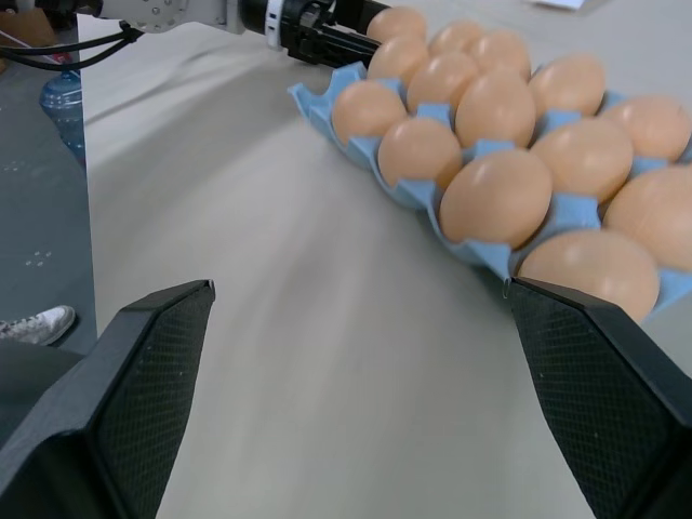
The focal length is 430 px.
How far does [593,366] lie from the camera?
0.070m

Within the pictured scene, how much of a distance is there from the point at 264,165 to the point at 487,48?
0.149 metres

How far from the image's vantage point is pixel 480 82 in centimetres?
21.3

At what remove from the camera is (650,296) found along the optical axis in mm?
145

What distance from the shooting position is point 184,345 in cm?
8.3

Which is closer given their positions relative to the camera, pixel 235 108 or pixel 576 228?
pixel 576 228

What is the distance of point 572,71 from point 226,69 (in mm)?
269

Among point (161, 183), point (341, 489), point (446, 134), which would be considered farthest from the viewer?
point (161, 183)

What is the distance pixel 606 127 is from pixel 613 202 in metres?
0.034

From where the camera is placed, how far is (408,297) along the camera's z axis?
0.197m

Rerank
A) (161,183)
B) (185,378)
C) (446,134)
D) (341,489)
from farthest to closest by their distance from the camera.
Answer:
(161,183)
(446,134)
(341,489)
(185,378)

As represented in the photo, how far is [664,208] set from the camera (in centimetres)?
16.1

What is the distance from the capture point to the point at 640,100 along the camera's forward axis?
19.7cm

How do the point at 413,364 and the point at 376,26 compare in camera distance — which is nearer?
the point at 413,364

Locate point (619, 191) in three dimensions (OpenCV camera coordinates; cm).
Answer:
(11.8, -2.9, 17.9)

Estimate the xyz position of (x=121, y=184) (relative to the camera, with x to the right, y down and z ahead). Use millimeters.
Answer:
(-140, -48, 272)

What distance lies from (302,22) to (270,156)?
4.37 inches

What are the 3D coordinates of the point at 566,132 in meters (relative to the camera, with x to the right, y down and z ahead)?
(0.099, -0.056, 0.186)

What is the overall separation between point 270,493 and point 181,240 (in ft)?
0.462

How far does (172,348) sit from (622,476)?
76mm

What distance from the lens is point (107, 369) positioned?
0.061 metres

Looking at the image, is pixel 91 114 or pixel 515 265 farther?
pixel 91 114

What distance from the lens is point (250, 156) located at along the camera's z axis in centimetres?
28.0
